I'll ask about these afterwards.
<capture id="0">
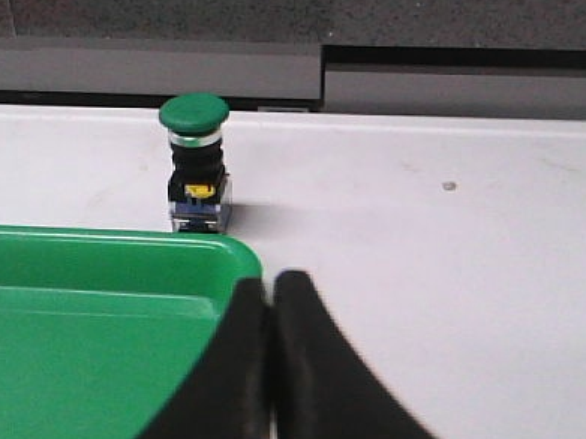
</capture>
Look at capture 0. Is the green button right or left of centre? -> Left.
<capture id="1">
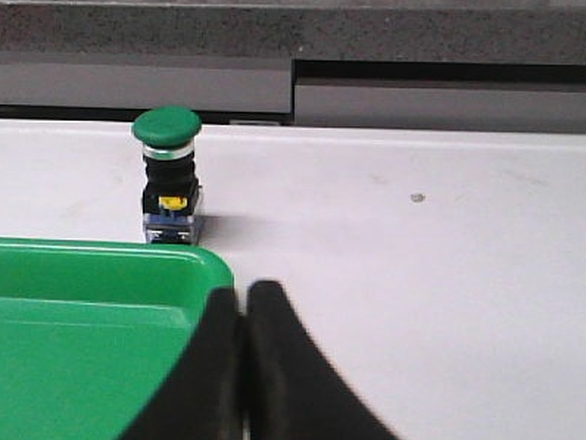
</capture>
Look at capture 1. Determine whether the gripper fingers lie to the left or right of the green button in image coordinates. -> Right.
